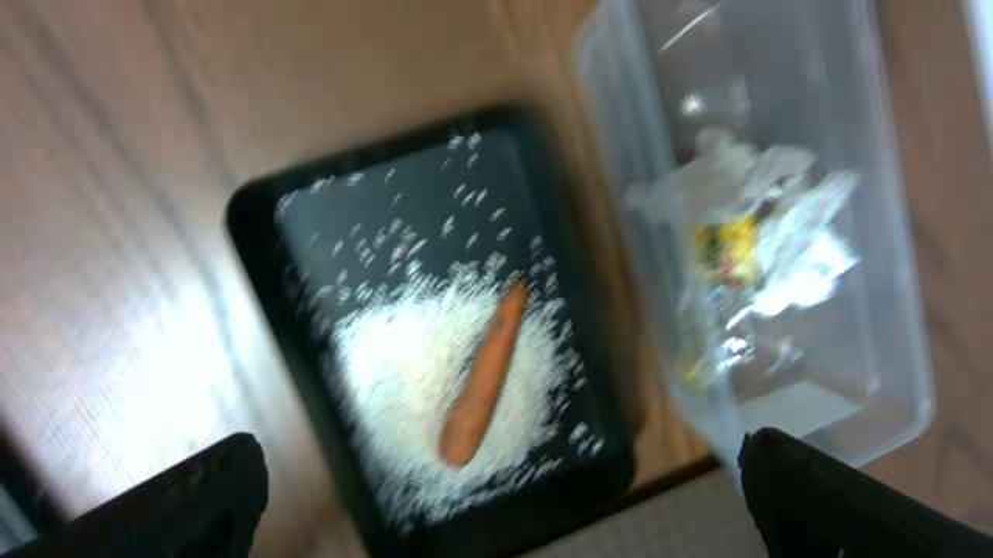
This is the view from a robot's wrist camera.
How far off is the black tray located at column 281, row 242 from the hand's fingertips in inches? Roughly 10.5 in.
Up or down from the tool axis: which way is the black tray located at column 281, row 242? Down.
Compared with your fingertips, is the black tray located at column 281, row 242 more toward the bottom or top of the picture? Top.
